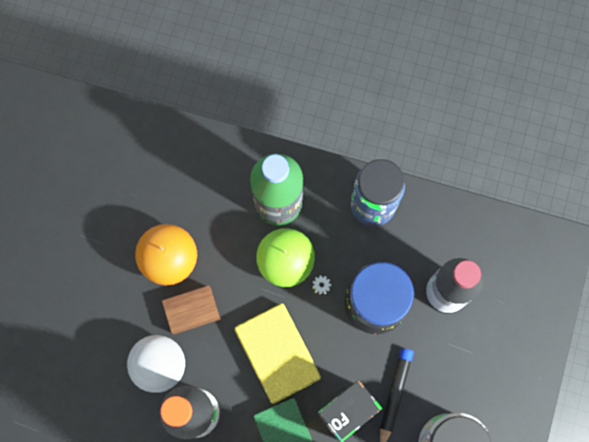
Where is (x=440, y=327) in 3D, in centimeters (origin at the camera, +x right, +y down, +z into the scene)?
(19.2, 14.0, 122.8)

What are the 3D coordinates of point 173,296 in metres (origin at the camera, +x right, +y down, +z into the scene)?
(-0.161, 0.101, 1.237)

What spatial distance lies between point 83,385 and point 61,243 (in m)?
0.192

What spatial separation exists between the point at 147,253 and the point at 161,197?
113 millimetres

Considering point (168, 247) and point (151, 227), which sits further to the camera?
point (151, 227)

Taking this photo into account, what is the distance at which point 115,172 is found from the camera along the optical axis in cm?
127.3

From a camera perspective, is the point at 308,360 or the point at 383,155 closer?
the point at 308,360

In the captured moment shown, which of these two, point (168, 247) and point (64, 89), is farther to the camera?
point (64, 89)

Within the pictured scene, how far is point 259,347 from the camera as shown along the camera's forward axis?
47.19 inches

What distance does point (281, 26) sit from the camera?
6.568ft

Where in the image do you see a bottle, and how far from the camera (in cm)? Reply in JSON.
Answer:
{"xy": [277, 189], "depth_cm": 111.7}

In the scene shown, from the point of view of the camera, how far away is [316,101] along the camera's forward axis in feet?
6.450

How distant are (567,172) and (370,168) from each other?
923 millimetres

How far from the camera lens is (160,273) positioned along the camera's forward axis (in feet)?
3.875

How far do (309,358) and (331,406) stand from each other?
0.308ft

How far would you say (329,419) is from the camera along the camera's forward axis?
111.4cm

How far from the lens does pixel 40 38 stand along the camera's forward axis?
1.997 meters

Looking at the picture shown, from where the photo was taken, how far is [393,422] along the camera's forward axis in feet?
3.899

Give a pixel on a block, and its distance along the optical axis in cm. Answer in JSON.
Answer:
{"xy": [190, 309], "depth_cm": 121.1}
